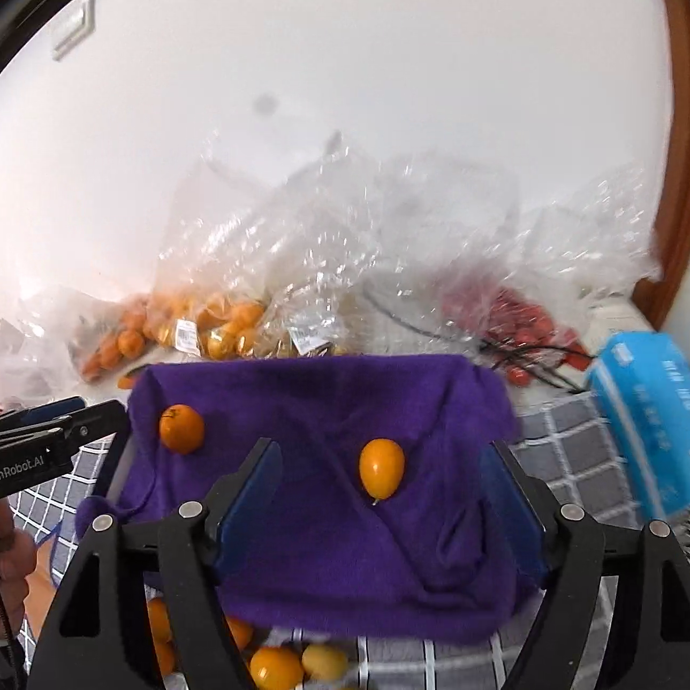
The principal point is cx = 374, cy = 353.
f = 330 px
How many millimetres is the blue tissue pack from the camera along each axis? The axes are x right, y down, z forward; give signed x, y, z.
(197, 67, 169)

